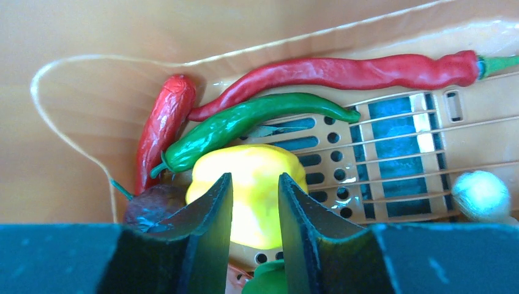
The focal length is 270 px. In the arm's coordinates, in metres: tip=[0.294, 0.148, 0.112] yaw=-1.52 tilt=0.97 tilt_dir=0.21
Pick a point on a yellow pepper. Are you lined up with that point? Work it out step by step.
Yellow pepper: at (256, 162)
Going straight down, the gripper lands at: (261, 176)
Error right in the image: about -0.004 m
Error up in the image: about 0.009 m
Image right, in the arm's axes = (cos(yaw), sin(yaw)) = (cos(-1.52), sin(-1.52)) = (0.051, -0.999)
Image up, in the arm's axes = (-sin(yaw), cos(yaw)) = (0.999, 0.051)
Move = error right * image right + error up * image up = -0.004 * (0.051, -0.999) + 0.009 * (0.999, 0.051) = (0.009, 0.004) m
Goal = tip + move = (0.294, 0.148) + (0.009, 0.004) = (0.303, 0.152) m
Length of the move = sqrt(0.009^2 + 0.004^2) = 0.010 m
Lined up (within 0.02 m)? 0.010 < 0.02, so yes
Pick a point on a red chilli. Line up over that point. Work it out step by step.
Red chilli: at (177, 96)
Going straight down, the gripper lands at: (261, 176)
Error right in the image: about -0.075 m
Error up in the image: about 0.062 m
Image right, in the arm's axes = (cos(yaw), sin(yaw)) = (cos(-1.52), sin(-1.52)) = (0.051, -0.999)
Image up, in the arm's axes = (-sin(yaw), cos(yaw)) = (0.999, 0.051)
Move = error right * image right + error up * image up = -0.075 * (0.051, -0.999) + 0.062 * (0.999, 0.051) = (0.058, 0.078) m
Goal = tip + move = (0.294, 0.148) + (0.058, 0.078) = (0.352, 0.226) m
Length of the move = sqrt(0.058^2 + 0.078^2) = 0.097 m
Lined up before moving (within 0.02 m)? 0.097 >= 0.02, so no
